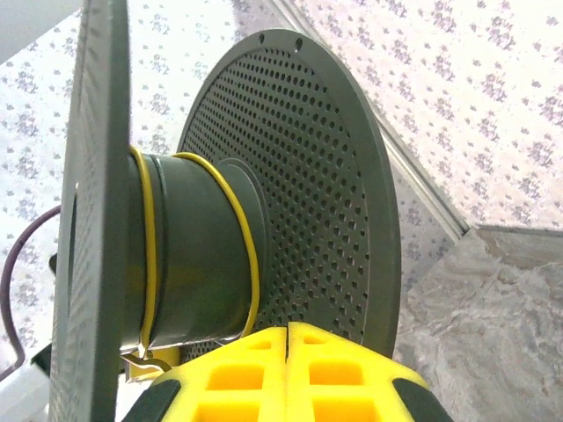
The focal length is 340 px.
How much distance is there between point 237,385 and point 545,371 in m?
0.529

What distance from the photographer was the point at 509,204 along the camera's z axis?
67.1 centimetres

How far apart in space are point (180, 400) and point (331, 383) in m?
0.032

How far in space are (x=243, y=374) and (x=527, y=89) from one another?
57.1cm

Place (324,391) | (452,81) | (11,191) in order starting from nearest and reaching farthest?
(324,391), (452,81), (11,191)

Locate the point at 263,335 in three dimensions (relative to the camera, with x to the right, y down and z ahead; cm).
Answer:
(-0.5, 3.0, 8.3)

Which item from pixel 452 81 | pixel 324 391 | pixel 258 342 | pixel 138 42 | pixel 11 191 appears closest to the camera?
pixel 324 391

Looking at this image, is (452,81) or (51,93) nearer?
(452,81)

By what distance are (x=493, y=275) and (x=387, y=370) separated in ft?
2.253

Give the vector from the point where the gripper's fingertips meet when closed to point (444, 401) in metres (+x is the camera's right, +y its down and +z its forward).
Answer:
(0.237, 0.244, 0.407)

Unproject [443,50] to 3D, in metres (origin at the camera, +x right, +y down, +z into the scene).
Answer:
(0.255, -0.255, 0.538)

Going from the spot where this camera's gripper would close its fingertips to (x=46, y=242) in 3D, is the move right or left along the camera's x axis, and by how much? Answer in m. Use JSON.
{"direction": "left", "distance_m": 0.485}

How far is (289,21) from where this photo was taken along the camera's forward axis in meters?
0.776

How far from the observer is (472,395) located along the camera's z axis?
477 mm

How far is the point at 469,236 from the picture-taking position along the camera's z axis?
0.788 meters

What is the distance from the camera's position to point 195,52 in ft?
2.485

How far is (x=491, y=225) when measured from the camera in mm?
766

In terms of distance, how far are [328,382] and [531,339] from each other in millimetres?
553

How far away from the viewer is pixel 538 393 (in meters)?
0.421

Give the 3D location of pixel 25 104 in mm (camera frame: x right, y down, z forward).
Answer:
(-506, -211, 668)

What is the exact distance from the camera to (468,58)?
1.683 feet

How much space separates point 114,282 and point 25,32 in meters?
0.833

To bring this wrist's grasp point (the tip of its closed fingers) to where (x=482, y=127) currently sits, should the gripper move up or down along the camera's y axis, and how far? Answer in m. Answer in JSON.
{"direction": "up", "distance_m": 0.181}

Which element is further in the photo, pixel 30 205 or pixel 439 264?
pixel 439 264

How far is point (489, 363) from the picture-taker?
0.497 m

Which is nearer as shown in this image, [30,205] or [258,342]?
[258,342]

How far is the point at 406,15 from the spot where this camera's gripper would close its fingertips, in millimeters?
605
